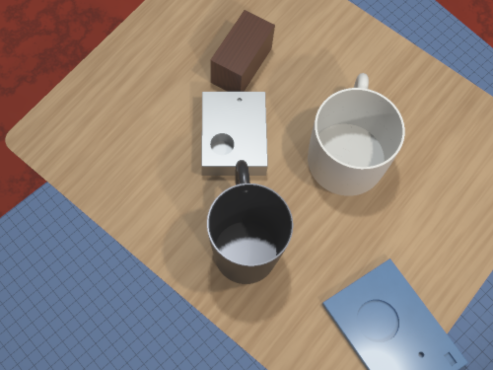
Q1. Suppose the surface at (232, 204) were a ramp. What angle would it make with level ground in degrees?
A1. 86 deg

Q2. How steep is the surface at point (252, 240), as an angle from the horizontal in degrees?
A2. 0 deg

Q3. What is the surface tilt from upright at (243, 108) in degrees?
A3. 90 deg

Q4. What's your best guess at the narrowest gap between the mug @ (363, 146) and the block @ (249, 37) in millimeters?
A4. 84mm

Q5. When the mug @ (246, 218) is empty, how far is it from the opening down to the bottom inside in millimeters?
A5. 84mm

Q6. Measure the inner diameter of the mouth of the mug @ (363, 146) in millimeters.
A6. 76mm

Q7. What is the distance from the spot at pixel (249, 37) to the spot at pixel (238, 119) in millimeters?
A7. 84mm

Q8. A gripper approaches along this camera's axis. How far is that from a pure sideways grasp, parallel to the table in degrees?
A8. 69 deg

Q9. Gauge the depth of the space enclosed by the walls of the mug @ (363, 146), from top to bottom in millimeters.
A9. 69mm

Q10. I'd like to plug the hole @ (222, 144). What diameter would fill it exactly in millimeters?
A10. 23mm

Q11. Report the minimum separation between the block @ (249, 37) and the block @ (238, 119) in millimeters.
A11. 5mm

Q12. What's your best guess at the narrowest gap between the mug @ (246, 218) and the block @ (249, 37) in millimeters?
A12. 92mm

